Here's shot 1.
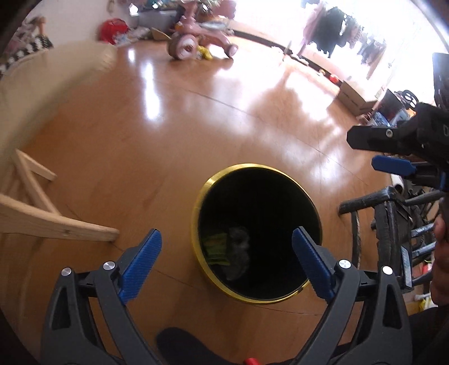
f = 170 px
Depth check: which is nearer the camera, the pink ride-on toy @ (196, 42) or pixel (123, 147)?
pixel (123, 147)
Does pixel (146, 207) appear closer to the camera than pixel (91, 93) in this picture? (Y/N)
Y
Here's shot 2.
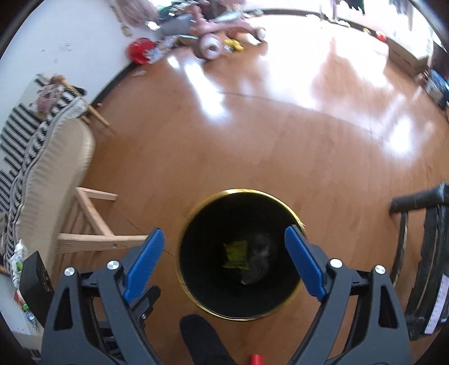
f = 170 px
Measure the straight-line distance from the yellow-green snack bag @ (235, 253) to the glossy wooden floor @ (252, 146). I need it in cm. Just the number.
41
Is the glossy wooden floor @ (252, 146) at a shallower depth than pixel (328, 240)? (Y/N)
N
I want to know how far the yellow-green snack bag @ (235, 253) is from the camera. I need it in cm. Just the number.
46
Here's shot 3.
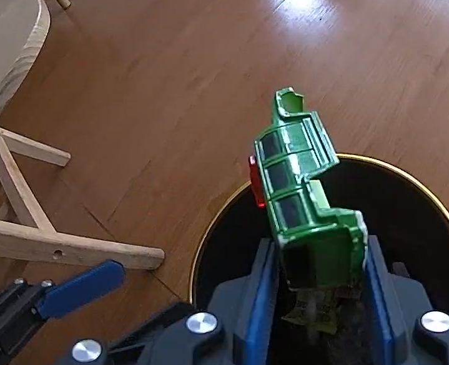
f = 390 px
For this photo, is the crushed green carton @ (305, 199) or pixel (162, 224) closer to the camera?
crushed green carton @ (305, 199)
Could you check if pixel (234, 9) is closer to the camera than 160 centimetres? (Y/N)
Y
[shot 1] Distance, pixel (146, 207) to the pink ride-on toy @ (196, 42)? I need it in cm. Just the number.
129
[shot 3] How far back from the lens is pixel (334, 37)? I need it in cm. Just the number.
72
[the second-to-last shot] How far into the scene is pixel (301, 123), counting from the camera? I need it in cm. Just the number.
65
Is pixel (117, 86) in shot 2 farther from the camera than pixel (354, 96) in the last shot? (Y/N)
Y
